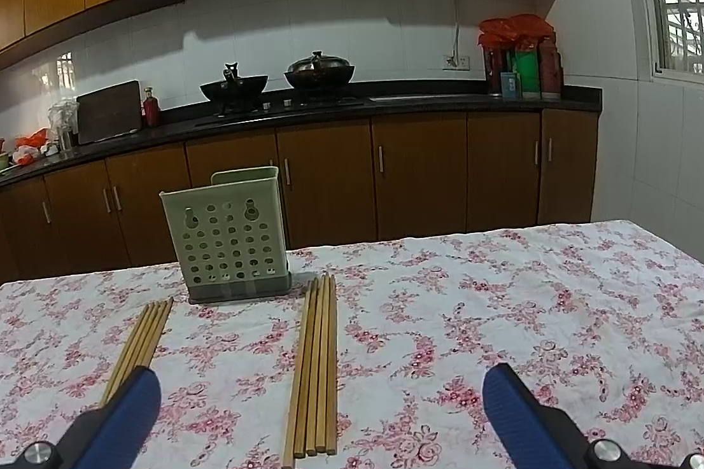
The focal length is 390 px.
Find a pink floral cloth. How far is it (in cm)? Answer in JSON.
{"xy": [549, 324], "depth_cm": 34.5}
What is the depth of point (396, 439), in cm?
25.4
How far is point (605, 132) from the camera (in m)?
1.427
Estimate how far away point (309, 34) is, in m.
1.778
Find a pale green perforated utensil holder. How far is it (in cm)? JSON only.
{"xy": [230, 235], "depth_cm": 42.4}
